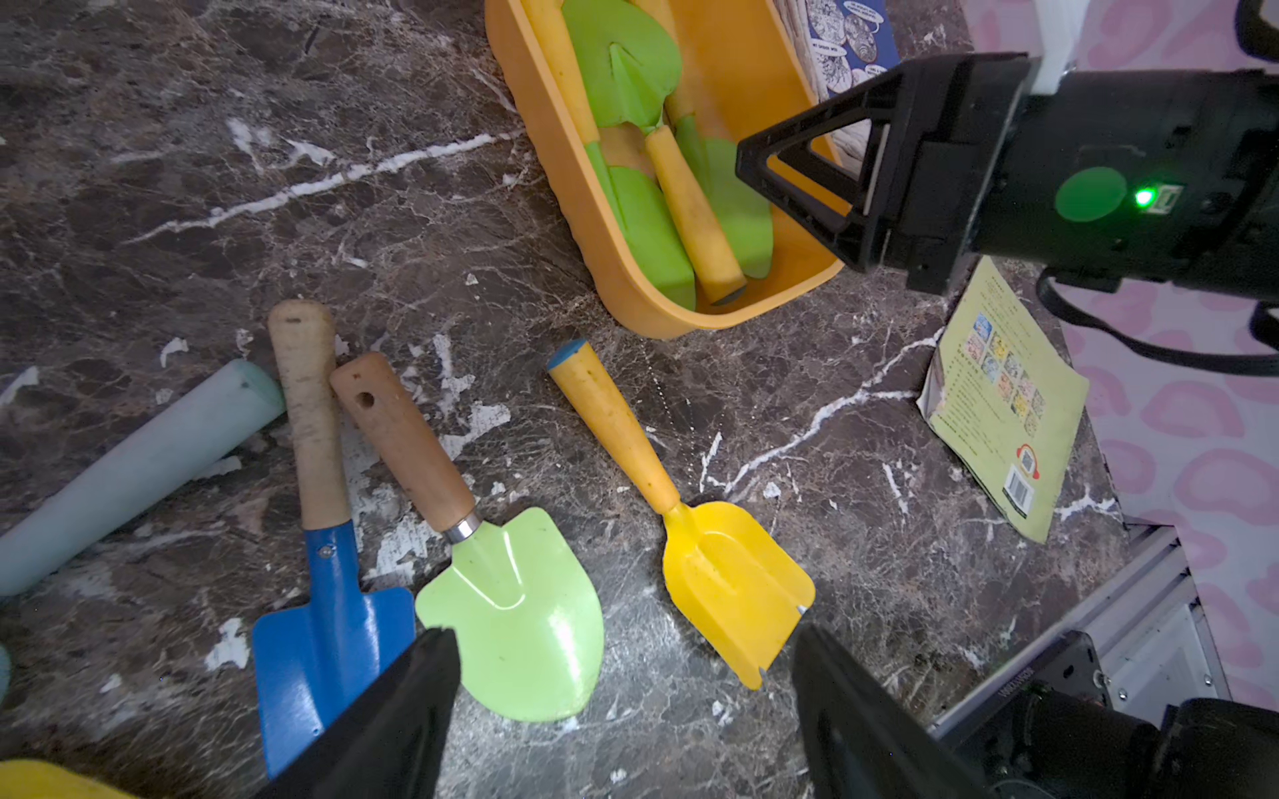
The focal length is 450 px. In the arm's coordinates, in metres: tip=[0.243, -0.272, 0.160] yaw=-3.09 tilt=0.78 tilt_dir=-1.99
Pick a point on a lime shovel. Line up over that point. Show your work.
Lime shovel: at (511, 607)
Where the gripper would land: (506, 564)
Error right in the image: about 0.004 m
Error up in the image: about -0.020 m
Image right, in the arm's axes = (cos(yaw), sin(yaw)) = (cos(-3.09), sin(-3.09)) = (-0.999, -0.052)
Image up, in the arm's axes = (-sin(yaw), cos(yaw)) = (0.052, -0.999)
Move = error right * image right + error up * image up = 0.004 * (-0.999, -0.052) + (-0.020) * (0.052, -0.999) = (-0.005, 0.020) m
Goal = tip + move = (0.243, -0.272) + (-0.005, 0.020) = (0.238, -0.252) m
Distance to move = sqrt((-0.005)^2 + 0.020^2) = 0.021 m
Lined up before moving (within 0.02 m)? 0.021 >= 0.02, so no
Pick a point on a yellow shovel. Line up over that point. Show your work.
Yellow shovel: at (644, 464)
Where the gripper would land: (506, 564)
Error right in the image: about 0.068 m
Error up in the image: about 0.047 m
Image right, in the arm's axes = (cos(yaw), sin(yaw)) = (cos(-3.09), sin(-3.09)) = (-0.999, -0.052)
Image up, in the arm's axes = (-sin(yaw), cos(yaw)) = (0.052, -0.999)
Move = error right * image right + error up * image up = 0.068 * (-0.999, -0.052) + 0.047 * (0.052, -0.999) = (-0.065, -0.050) m
Goal = tip + move = (0.243, -0.272) + (-0.065, -0.050) = (0.178, -0.322) m
Distance to move = sqrt((-0.065)^2 + (-0.050)^2) = 0.082 m
Lined up before moving (within 0.02 m)? 0.082 >= 0.02, so no
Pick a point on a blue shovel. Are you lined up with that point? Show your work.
Blue shovel: at (324, 624)
Where the gripper would land: (506, 564)
Error right in the image: about -0.075 m
Error up in the image: about -0.019 m
Image right, in the arm's axes = (cos(yaw), sin(yaw)) = (cos(-3.09), sin(-3.09)) = (-0.999, -0.052)
Image up, in the arm's axes = (-sin(yaw), cos(yaw)) = (0.052, -0.999)
Move = error right * image right + error up * image up = -0.075 * (-0.999, -0.052) + (-0.019) * (0.052, -0.999) = (0.074, 0.023) m
Goal = tip + move = (0.243, -0.272) + (0.074, 0.023) = (0.317, -0.249) m
Distance to move = sqrt(0.074^2 + 0.023^2) = 0.077 m
Lined up (within 0.02 m)? 0.077 >= 0.02, so no
